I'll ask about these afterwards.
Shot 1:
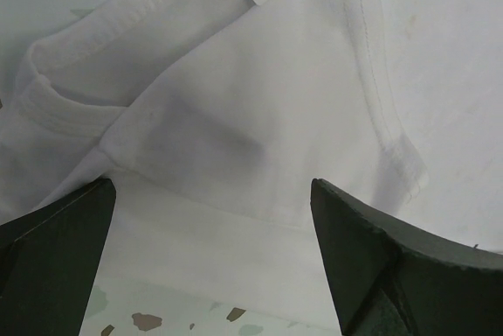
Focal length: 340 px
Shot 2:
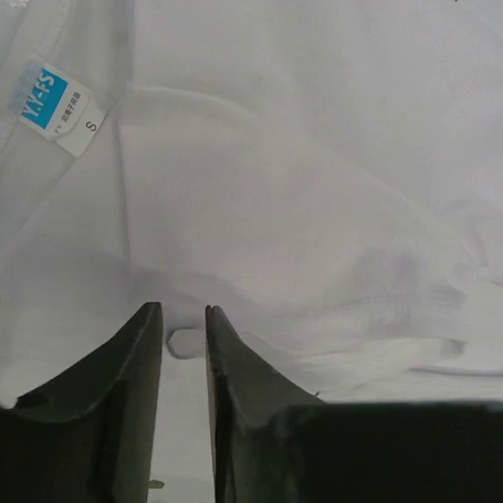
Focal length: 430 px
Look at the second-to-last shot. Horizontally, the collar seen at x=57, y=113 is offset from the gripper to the left.
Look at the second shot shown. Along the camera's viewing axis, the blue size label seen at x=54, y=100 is 16.1 centimetres out.
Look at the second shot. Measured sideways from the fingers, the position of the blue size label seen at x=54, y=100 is 4.8 centimetres left.
